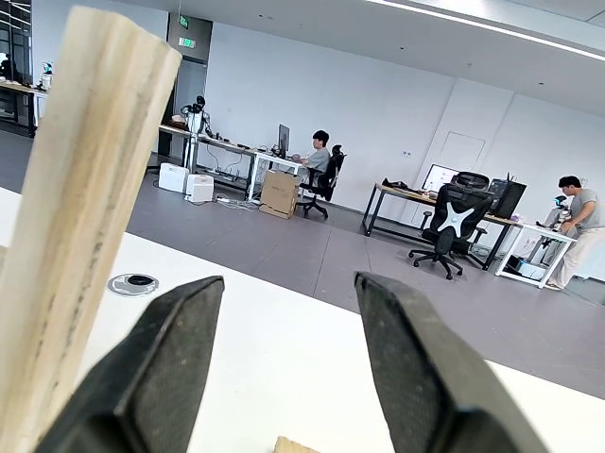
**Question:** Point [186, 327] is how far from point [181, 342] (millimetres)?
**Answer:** 4 millimetres

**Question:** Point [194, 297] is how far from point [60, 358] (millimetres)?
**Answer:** 73 millimetres

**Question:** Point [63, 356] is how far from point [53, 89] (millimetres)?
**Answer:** 92 millimetres

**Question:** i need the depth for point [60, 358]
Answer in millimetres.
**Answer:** 107 millimetres

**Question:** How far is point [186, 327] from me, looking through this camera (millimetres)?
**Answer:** 72 millimetres

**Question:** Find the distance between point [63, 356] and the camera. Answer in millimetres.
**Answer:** 108 millimetres

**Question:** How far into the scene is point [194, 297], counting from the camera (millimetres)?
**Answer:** 78 millimetres

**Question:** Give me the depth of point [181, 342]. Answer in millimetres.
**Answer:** 69 millimetres

